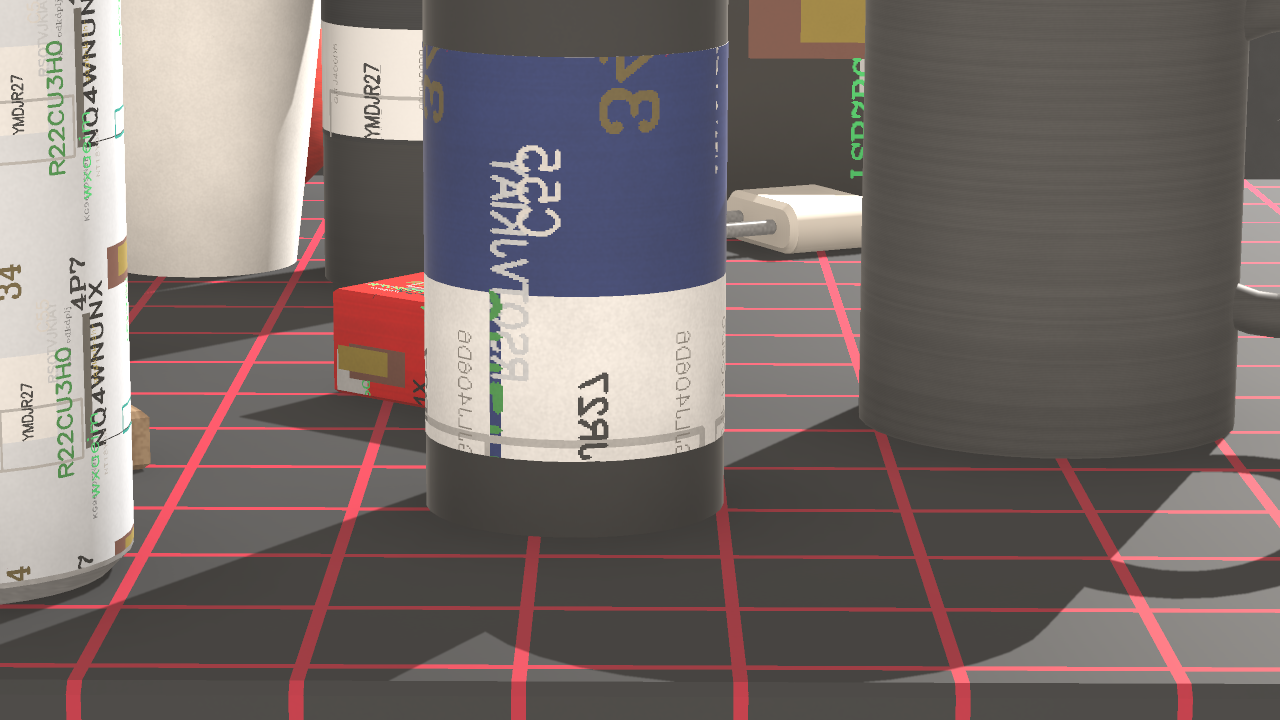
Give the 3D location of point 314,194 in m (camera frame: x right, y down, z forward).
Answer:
(-0.104, -0.053, 1.093)

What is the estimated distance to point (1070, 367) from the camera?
0.73 metres

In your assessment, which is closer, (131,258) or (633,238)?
(633,238)

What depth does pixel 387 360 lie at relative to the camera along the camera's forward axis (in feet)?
2.56

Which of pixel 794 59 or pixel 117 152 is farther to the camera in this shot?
pixel 794 59

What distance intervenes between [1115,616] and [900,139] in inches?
6.32

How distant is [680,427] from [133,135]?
0.31m

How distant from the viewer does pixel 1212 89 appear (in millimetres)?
728

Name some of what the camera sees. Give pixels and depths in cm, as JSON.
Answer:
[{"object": "charger", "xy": [796, 218], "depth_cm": 97.8}]

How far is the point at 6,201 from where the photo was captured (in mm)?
597

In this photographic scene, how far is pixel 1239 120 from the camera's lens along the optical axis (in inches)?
29.16

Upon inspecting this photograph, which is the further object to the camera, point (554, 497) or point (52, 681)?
point (554, 497)

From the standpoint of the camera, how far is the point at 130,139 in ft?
3.07

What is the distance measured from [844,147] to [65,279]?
1.516ft

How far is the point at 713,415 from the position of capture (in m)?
0.68

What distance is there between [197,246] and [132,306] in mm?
46

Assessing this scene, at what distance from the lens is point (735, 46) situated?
103.1 cm

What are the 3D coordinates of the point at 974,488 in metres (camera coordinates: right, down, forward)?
(0.069, 0.026, 0.704)
